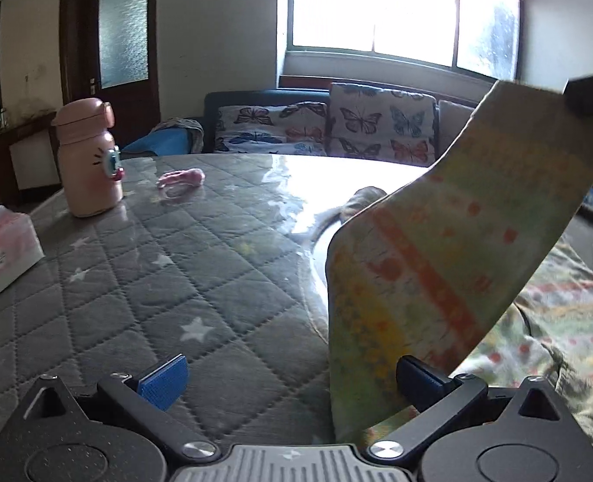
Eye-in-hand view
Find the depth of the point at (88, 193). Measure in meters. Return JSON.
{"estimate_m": 0.348}
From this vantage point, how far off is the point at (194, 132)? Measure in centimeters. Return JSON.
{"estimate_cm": 157.7}
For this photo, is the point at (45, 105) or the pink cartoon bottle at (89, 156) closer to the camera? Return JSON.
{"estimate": "pink cartoon bottle at (89, 156)"}
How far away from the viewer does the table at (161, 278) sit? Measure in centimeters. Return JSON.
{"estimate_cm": 25.4}
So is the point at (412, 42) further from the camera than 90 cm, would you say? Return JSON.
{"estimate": true}
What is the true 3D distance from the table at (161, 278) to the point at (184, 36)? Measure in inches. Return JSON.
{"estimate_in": 80.5}
